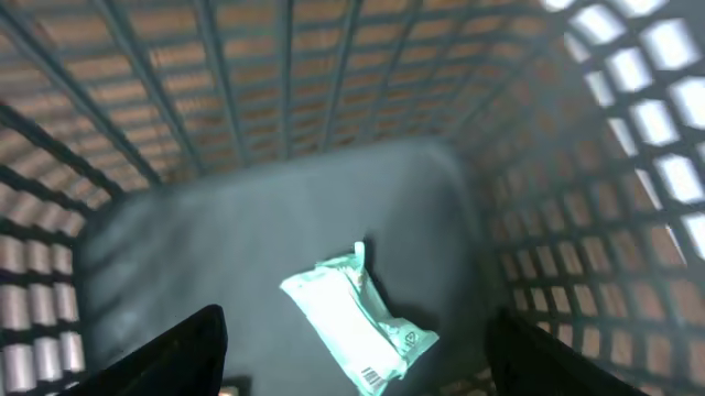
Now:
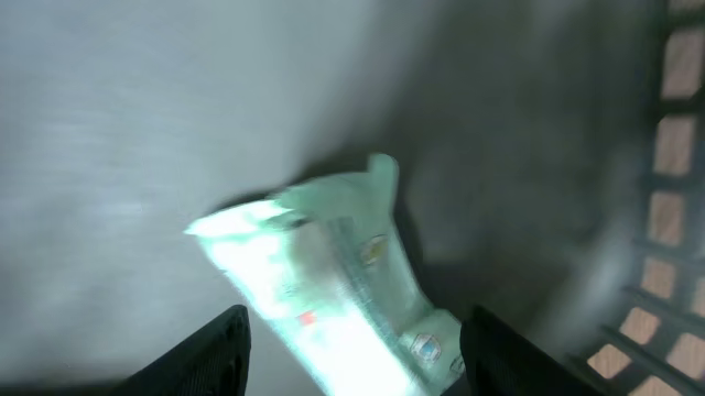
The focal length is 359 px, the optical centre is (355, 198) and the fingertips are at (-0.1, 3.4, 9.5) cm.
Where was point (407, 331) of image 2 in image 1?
[381, 321]
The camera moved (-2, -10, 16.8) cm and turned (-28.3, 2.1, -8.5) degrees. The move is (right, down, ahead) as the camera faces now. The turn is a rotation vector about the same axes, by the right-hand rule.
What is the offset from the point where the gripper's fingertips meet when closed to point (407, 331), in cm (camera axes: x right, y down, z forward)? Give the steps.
In image 1: (381, 321)
Lens distortion: small
Corrected for the turn = (381, 321) rotated by (28.3, -2.1, 8.5) degrees = (362, 141)
Parallax in y = 141 − 331 = -190 px
Pixels from centre = 141 − 198 = -57 px
Depth = (focal length × move down − pixels from centre × move ahead) ÷ parallax = (359 × (-10) − (-57) × 16.8) ÷ (-190) = (-3590 − (-957.6)) ÷ (-190) = -2632.4 ÷ (-190) = 13.9 cm
Right of the camera = (x − centre x) × depth ÷ focal length = (407 − 355) × 13.9 ÷ 359 = 2.0 cm
Down from the camera = (y − centre y) × depth ÷ focal length = (331 − 198) × 13.9 ÷ 359 = 5.1 cm
From the fingertips = (right, down, depth) − fingertips = (2.0, 5.1, 13.9) − (-0.1, 3.4, 9.5) = (2.1, 1.7, 4.4) cm
If I closed now, would that point be between the fingertips? no
